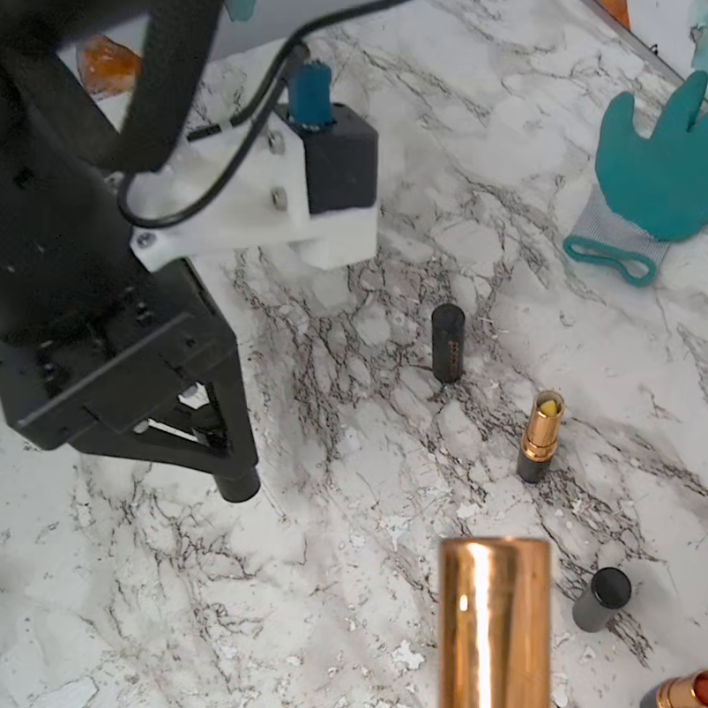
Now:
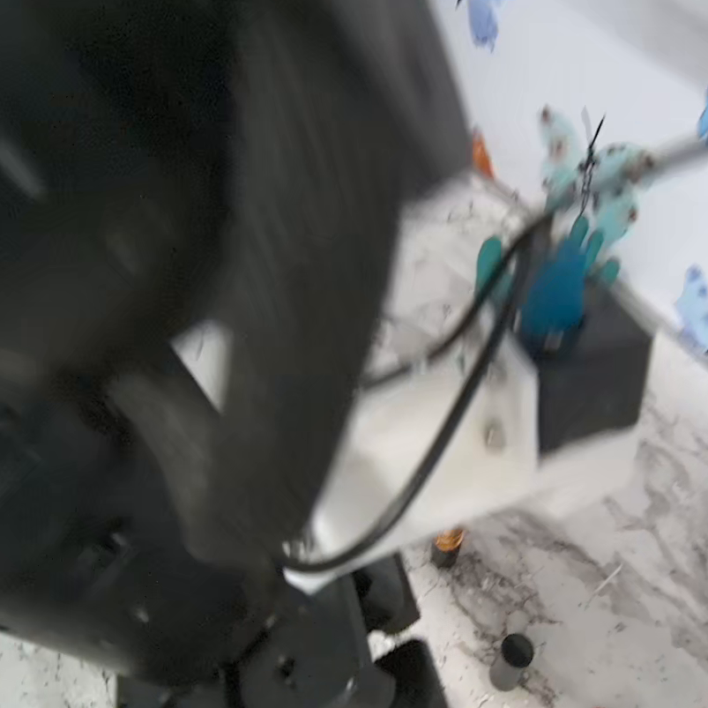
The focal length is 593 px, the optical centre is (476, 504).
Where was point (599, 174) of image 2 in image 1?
out of view
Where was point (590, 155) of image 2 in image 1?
out of view
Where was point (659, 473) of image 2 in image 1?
out of view
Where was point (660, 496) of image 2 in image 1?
out of view
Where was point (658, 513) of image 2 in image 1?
out of view
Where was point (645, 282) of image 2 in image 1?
out of view
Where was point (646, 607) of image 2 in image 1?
out of view
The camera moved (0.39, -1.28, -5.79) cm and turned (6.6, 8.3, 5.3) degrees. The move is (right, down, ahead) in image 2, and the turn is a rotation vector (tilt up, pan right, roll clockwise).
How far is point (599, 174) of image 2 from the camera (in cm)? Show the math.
In image 1: out of view, so can't triangulate
Estimated depth ≈ 58.0 cm
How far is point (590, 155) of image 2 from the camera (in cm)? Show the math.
In image 1: out of view, so can't triangulate
Estimated depth ≈ 57.5 cm
